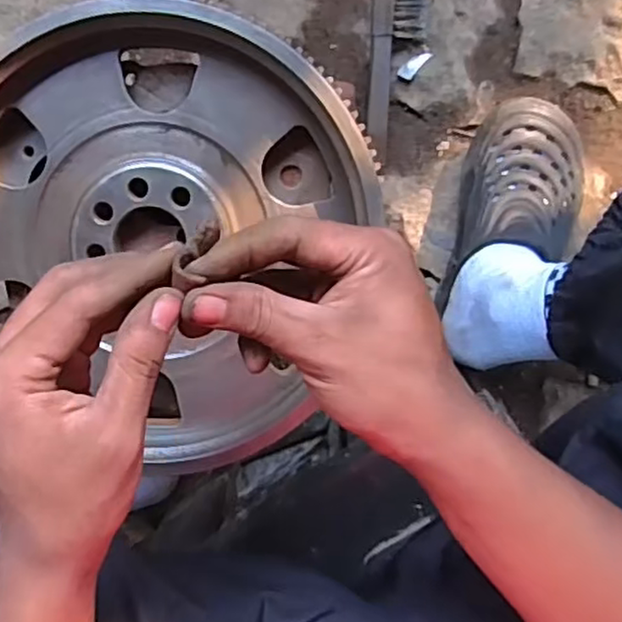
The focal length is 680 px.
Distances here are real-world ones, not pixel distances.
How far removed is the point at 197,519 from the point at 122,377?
0.42 meters

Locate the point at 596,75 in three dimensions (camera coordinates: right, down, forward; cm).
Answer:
(28.4, -23.7, 69.6)

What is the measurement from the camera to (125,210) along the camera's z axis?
17.88 inches

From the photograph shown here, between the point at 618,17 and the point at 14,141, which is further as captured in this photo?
the point at 618,17

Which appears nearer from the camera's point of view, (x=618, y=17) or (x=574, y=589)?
(x=574, y=589)

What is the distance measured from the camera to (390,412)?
0.939 feet

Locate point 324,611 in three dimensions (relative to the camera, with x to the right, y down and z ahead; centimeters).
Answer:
(0.7, 18.1, 42.7)

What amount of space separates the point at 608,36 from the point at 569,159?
0.14 m

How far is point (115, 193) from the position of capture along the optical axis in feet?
1.49

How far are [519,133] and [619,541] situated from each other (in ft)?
1.43

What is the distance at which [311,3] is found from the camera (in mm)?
702

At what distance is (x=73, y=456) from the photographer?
25.3 cm

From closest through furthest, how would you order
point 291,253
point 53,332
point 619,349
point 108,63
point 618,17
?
point 53,332, point 291,253, point 108,63, point 619,349, point 618,17

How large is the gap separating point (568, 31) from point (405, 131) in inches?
7.17

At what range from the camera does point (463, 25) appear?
27.17 inches

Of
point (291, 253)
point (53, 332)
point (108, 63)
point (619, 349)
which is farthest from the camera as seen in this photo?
point (619, 349)

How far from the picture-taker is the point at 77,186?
1.492 feet

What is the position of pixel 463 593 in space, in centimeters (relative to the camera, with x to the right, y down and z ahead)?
(8.9, 16.6, 42.4)

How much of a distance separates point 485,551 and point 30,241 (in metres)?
0.34

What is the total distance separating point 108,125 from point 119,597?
0.974 feet

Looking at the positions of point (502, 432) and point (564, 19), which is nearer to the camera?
point (502, 432)

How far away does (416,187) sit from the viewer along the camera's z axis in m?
0.72

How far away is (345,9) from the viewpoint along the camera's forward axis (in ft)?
2.31
